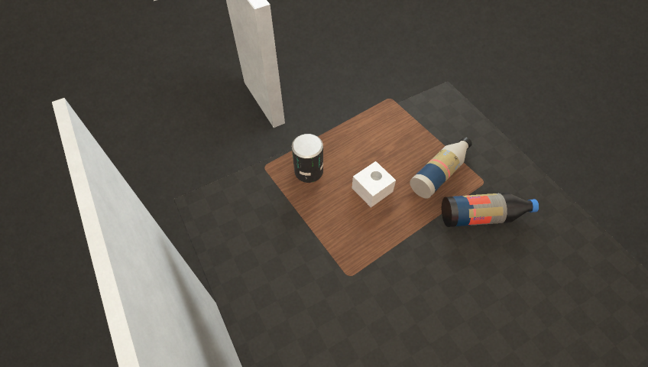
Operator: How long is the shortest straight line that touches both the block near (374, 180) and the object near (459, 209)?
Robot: 117 mm
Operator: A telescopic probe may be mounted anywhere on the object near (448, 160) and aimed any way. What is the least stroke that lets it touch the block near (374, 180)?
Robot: 40 mm
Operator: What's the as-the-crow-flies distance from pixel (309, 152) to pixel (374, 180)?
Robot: 169 mm
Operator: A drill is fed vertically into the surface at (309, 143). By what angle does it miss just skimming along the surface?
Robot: 90 deg
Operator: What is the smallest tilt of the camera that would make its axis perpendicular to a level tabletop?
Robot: 34 deg
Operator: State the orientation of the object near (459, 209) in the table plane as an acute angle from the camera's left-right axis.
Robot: 4 deg
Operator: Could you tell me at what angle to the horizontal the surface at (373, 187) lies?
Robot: 0 deg
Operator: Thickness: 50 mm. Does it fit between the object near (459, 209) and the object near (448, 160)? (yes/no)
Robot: no
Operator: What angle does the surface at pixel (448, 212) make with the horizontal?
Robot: 89 deg
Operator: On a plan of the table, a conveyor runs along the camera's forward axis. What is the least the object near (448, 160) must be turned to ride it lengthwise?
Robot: 45 deg
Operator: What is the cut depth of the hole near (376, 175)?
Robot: 25 mm
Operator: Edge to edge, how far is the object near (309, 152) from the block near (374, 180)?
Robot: 83 mm
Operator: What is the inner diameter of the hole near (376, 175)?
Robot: 28 mm
